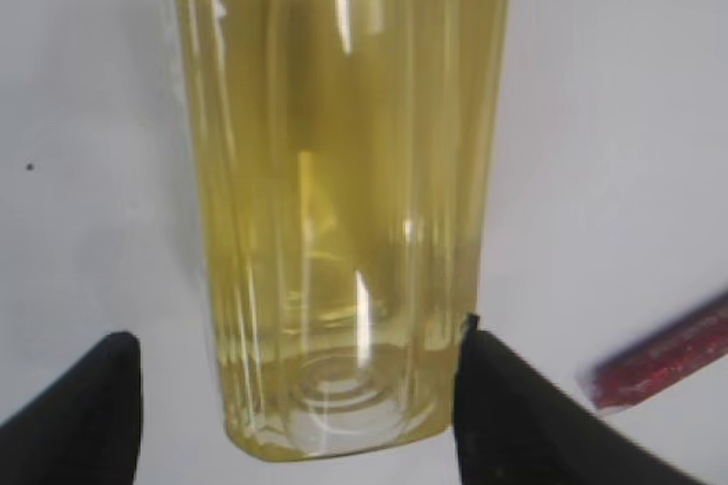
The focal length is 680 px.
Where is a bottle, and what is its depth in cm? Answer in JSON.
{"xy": [339, 14], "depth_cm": 15.4}
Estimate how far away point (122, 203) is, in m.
0.18
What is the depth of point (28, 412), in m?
0.09
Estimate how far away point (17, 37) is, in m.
0.16
